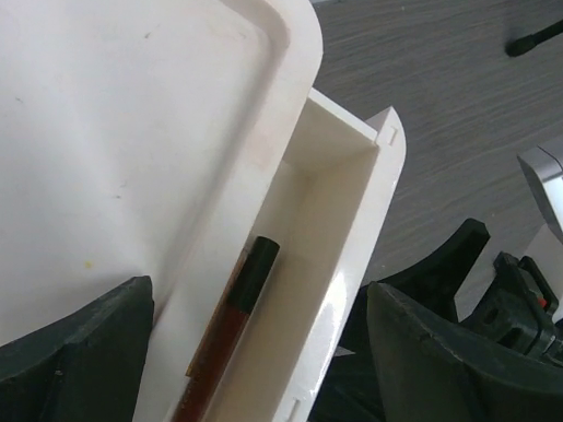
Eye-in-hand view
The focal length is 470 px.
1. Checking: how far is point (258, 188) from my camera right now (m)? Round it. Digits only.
0.16
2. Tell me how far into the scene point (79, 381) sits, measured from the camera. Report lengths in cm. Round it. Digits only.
9
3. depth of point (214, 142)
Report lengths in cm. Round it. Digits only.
16
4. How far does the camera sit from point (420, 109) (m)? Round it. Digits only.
0.51
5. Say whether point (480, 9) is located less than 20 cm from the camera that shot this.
no
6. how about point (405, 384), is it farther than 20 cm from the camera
no
